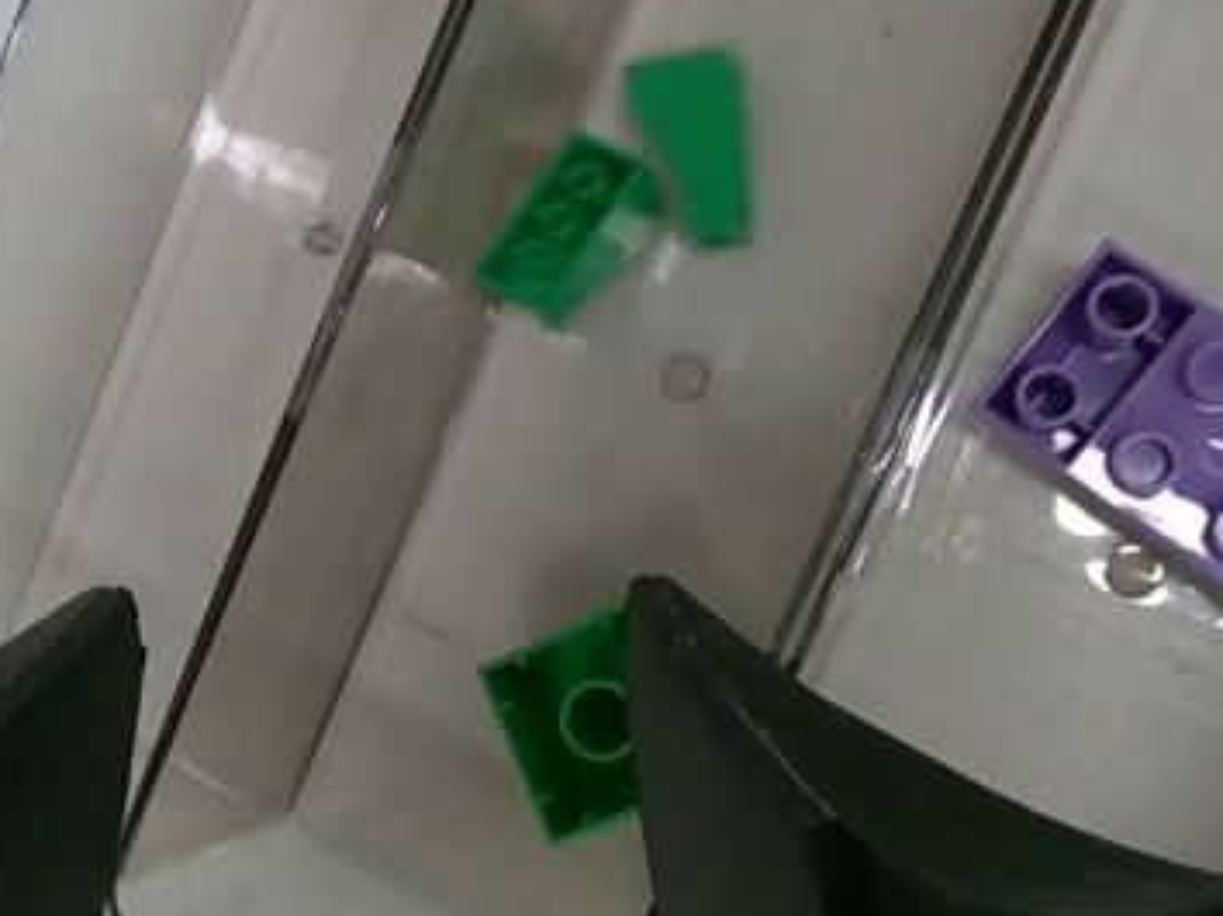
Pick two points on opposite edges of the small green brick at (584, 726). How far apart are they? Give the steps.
True size: about 3.1 cm
Opposite edges: (549, 637), (621, 816)
Apparent size = sqrt((621 - 549)^2 + (816 - 637)^2) = 193 px
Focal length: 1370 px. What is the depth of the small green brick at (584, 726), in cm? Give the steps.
Distance from the camera = focal length * true size / apparent size = 1370 * 3.1 / 193 = 22.0 cm
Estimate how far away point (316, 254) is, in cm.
27.2
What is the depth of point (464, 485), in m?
0.258
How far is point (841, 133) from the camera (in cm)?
23.5
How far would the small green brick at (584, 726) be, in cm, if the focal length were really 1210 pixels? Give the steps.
Distance from the camera = focal length * true size / apparent size = 1210 * 3.1 / 193 = 19.4 cm
